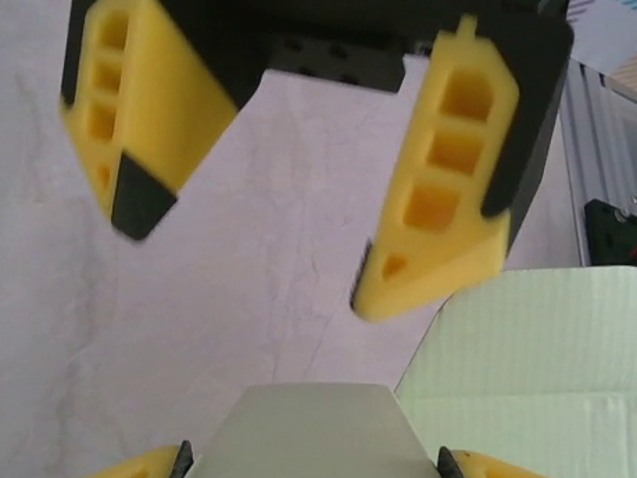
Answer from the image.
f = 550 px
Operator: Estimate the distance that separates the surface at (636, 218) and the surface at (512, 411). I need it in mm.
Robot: 469 mm.
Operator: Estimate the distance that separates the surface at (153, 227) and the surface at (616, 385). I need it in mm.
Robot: 140 mm.
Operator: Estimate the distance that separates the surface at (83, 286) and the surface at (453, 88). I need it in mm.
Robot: 249 mm.
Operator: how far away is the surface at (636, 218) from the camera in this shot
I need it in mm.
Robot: 533 mm.
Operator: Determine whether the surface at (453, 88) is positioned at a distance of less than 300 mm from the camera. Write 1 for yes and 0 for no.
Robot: 1
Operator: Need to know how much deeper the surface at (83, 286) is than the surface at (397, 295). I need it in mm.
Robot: 179 mm.
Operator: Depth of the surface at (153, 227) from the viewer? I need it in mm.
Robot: 164 mm.
